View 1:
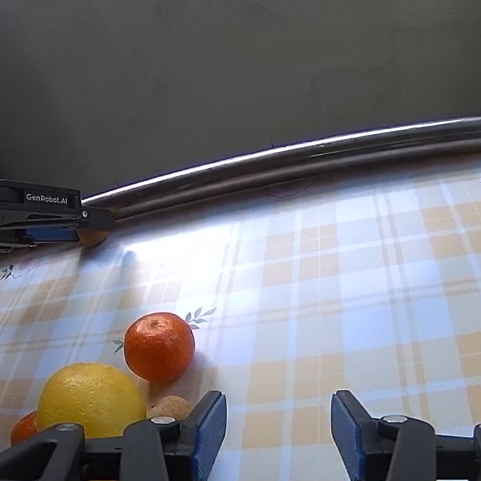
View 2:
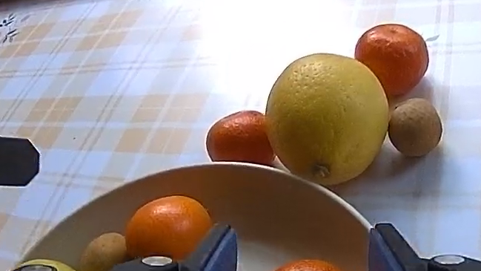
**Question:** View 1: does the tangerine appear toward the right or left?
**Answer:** left

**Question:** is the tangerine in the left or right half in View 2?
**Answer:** right

